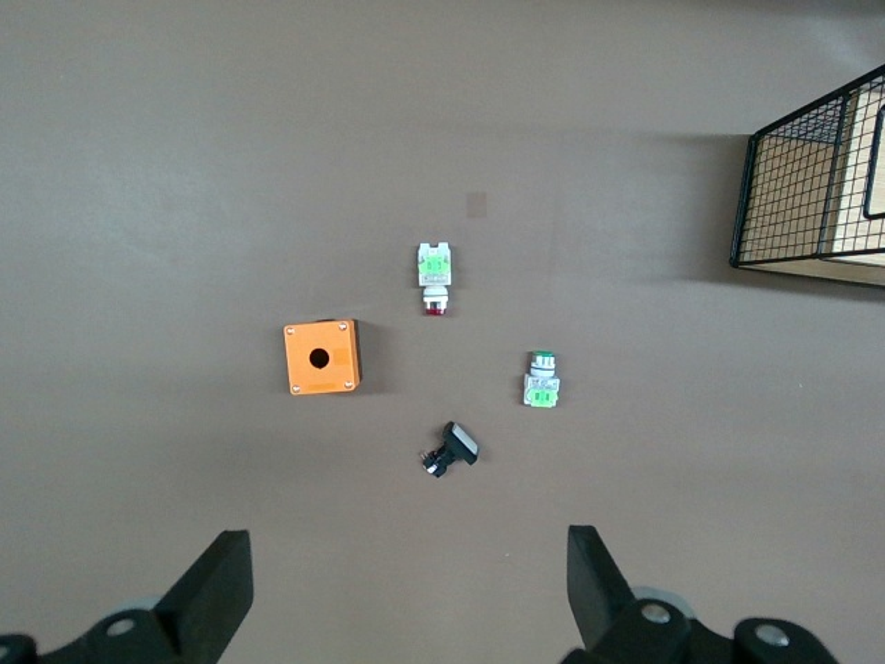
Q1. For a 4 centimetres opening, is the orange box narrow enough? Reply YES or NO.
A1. NO.

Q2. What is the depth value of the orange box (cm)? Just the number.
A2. 58.9

